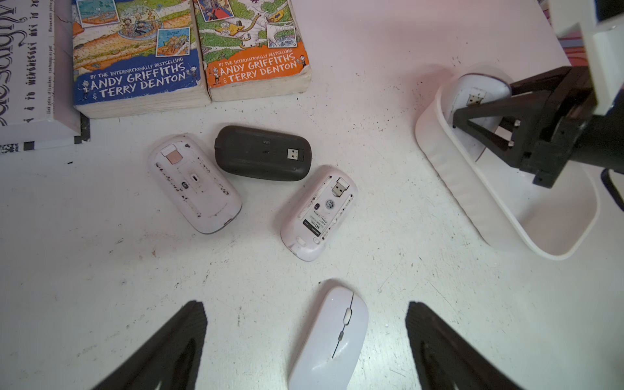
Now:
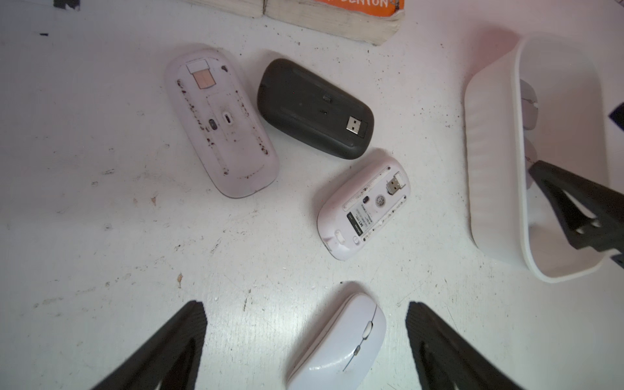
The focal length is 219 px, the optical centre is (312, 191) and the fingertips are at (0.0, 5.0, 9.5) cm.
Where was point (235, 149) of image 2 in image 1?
[203, 197]
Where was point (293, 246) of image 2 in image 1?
[270, 261]
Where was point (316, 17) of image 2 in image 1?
[249, 90]
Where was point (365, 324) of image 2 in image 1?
[344, 311]
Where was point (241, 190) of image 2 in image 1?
[213, 226]
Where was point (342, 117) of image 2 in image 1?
[282, 151]
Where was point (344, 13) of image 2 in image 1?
[266, 81]
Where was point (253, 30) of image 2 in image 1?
[207, 114]
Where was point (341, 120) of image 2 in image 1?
[281, 153]
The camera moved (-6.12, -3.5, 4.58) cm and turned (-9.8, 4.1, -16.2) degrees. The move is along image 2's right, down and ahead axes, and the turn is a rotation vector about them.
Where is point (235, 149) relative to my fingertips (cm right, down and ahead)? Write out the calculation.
Same point in image 1: (203, 197)
Lens distortion: small
Corrected for the turn = (203, 197) rotated by (9.8, -4.1, 16.2) degrees = (188, 124)
Disparity in x = 188 - 235 = -47 px
Pixels from centre = 188 - 312 = -124 px
Depth = (focal length * move right - pixels from centre * move ahead) / disparity = (219 * (-6.12) - (-124) * 4.58) / (-47) = (-1340.28 - (-567.92)) / (-47) = -772.36 / (-47) = 16.4 cm
Right of the camera: about -5.8 cm
Down from the camera: about -2.9 cm
From the fingertips = (right, down, depth) - fingertips = (-5.8, -2.9, 16.4) - (0.0, 5.0, 9.5) = (-5.8, -7.9, 6.9) cm
Between the fingers? no
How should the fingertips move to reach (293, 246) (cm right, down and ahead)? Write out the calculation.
Same point in image 1: (270, 261)
Lens distortion: small
Corrected for the turn = (270, 261) rotated by (9.8, -4.1, 16.2) degrees = (243, 207)
Disparity in x = 243 - 293 = -50 px
Pixels from centre = 243 - 312 = -69 px
Depth = (focal length * move right - pixels from centre * move ahead) / disparity = (219 * (-6.12) - (-69) * 4.58) / (-50) = (-1340.28 - (-316.02)) / (-50) = -1024.26 / (-50) = 20.5 cm
Right of the camera: about -1.8 cm
Down from the camera: about 4.8 cm
From the fingertips = (right, down, depth) - fingertips = (-1.8, 4.8, 20.5) - (0.0, 5.0, 9.5) = (-1.8, -0.2, 11.0) cm
Between the fingers? no
